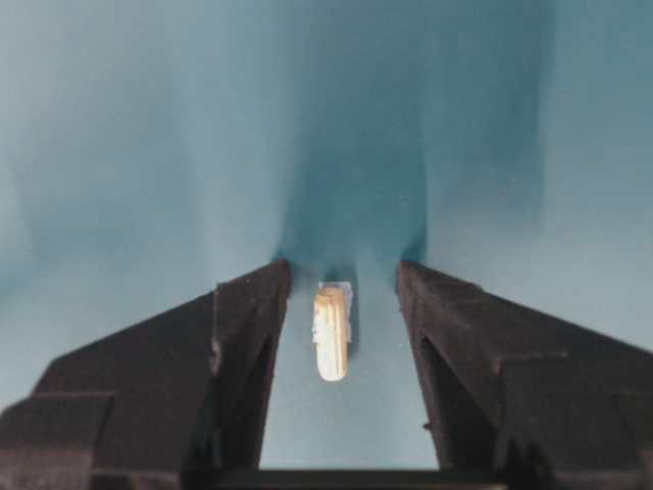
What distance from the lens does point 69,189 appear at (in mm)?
139

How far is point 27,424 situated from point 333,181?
8.2 cm

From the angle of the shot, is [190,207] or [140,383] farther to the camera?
[190,207]

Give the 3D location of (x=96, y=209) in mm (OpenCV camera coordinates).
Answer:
(-48, -9, 140)

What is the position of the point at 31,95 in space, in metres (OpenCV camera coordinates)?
(-0.058, -0.031, 0.132)

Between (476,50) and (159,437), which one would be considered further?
(476,50)

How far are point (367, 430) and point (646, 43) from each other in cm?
10.4

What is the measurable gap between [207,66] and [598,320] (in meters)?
0.101

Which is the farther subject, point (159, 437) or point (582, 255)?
point (582, 255)

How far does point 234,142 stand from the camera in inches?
5.32

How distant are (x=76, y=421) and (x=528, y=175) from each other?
10.2cm

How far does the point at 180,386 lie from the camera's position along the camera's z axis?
0.258 feet

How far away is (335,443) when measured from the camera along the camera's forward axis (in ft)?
0.534

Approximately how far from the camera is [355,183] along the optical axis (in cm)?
13.8

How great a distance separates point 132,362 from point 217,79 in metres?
0.067

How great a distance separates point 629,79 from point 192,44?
8.6cm

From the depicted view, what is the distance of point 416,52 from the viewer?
0.129 metres

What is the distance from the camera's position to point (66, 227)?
0.142 metres

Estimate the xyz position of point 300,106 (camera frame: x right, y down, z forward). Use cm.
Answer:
(-0.4, -2.9, 13.3)

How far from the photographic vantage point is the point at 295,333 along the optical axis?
151 millimetres

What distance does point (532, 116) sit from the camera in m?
0.133
